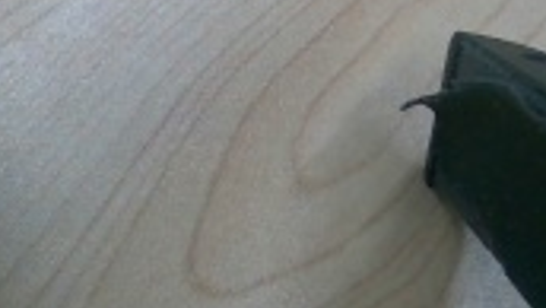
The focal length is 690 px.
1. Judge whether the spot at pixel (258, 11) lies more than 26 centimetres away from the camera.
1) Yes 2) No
2
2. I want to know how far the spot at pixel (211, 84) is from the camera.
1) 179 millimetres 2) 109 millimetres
2
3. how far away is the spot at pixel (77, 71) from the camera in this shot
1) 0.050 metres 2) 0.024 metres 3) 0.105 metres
3
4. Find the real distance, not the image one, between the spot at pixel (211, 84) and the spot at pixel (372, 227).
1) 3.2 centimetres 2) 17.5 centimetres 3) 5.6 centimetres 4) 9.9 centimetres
1
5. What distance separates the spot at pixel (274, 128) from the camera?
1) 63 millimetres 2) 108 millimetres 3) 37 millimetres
2
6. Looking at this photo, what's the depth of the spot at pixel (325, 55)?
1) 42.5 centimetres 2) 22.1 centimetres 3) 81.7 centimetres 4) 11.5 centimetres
4
